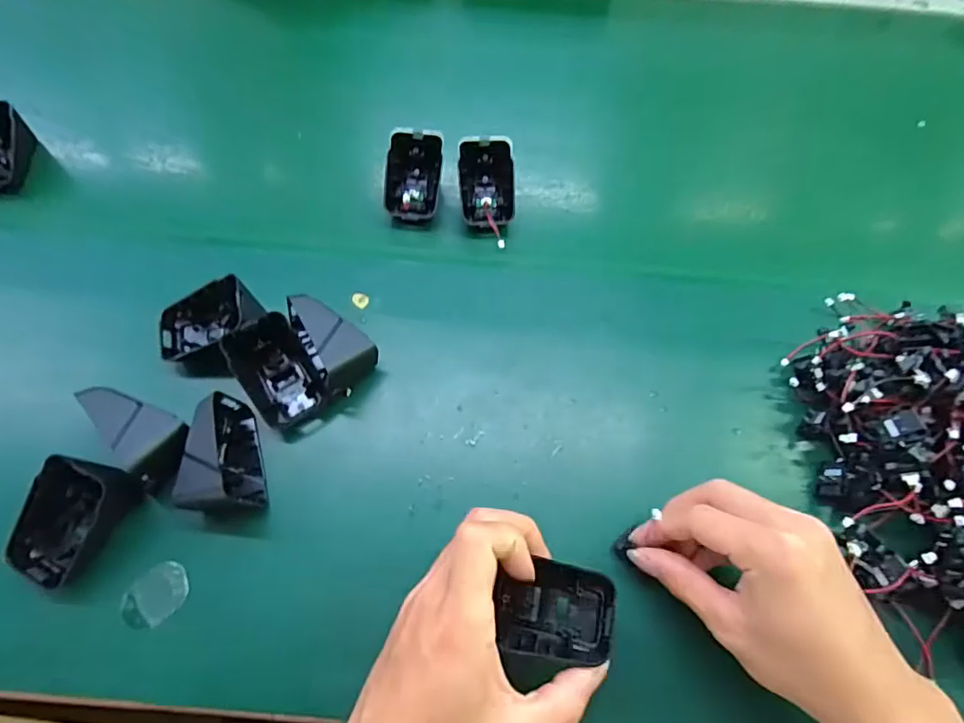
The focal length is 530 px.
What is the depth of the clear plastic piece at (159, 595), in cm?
30.5
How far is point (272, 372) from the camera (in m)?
0.326
